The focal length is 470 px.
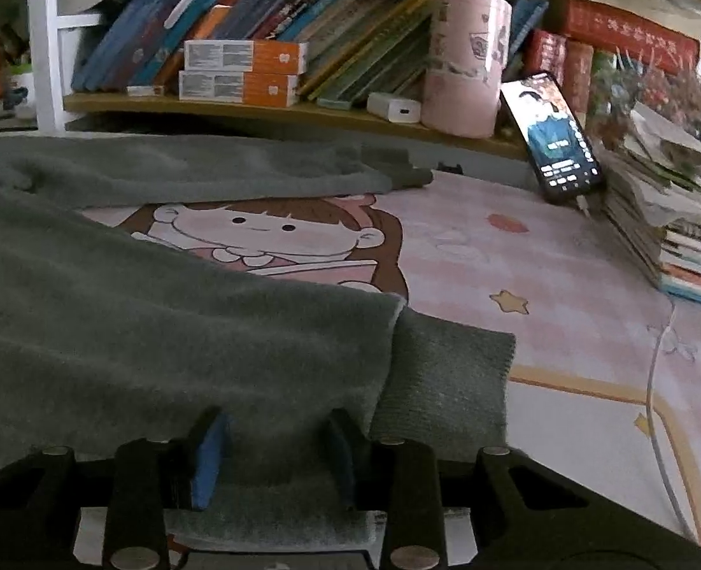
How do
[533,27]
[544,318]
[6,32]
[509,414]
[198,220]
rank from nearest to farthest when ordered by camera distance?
[509,414]
[544,318]
[198,220]
[533,27]
[6,32]

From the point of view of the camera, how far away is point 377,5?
0.519m

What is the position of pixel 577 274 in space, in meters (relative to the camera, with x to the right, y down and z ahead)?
(0.171, -0.009, 0.327)

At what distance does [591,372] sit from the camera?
226 millimetres

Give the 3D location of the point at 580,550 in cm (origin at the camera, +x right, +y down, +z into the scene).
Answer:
(3.5, 3.7, 5.5)

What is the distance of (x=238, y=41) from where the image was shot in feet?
1.635

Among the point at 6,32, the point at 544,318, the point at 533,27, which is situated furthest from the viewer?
the point at 6,32

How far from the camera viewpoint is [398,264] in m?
0.300

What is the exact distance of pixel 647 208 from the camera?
31.0cm

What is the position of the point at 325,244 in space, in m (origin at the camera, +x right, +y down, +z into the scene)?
(-0.016, -0.026, 0.311)

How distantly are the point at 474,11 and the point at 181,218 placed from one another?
0.362 m

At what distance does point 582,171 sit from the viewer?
46.0 cm

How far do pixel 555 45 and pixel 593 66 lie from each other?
94 millimetres

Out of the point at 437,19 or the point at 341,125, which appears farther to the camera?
the point at 341,125

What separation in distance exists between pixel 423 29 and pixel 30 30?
0.525 metres

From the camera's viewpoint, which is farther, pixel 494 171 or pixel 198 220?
pixel 494 171

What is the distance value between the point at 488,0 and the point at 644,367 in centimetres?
38.6

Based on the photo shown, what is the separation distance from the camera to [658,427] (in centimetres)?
19.4

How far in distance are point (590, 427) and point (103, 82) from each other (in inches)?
28.42

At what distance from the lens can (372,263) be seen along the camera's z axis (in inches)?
11.63

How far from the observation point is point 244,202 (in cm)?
36.2

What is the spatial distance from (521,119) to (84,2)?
58.6cm

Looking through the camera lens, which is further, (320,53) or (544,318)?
(320,53)
